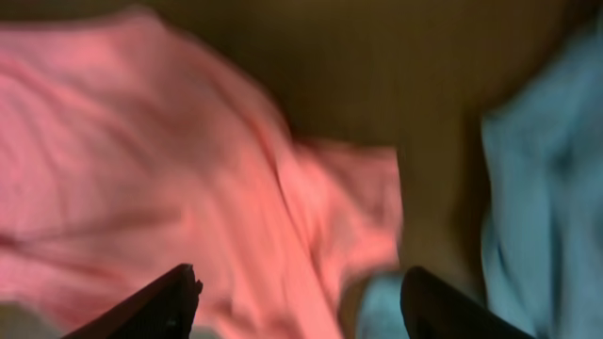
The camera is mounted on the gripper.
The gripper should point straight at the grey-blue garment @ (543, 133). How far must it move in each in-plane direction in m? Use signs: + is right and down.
[+0.159, -0.010]
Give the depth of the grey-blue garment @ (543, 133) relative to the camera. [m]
0.197
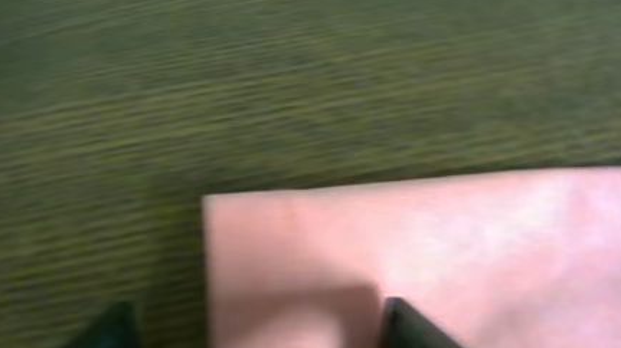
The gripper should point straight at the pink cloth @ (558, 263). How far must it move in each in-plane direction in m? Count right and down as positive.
[+0.067, -0.005]
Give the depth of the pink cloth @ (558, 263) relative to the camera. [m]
0.105
